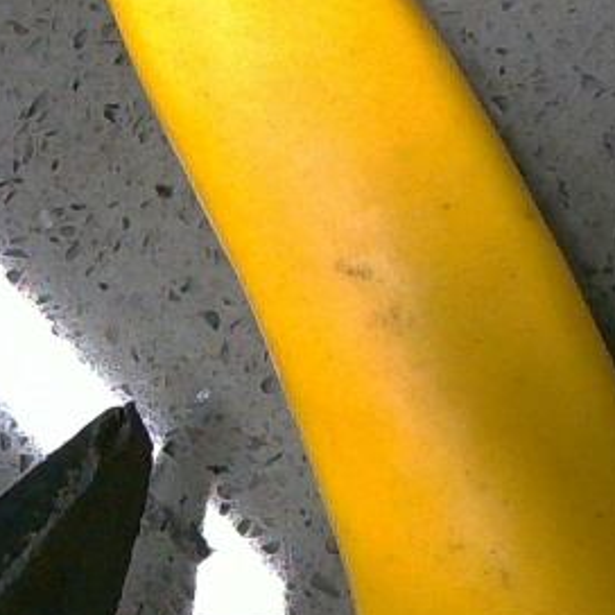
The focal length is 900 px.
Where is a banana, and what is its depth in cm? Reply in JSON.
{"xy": [480, 453], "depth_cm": 9.0}
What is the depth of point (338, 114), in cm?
9.9
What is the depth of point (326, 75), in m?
0.100
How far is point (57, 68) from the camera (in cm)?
13.4
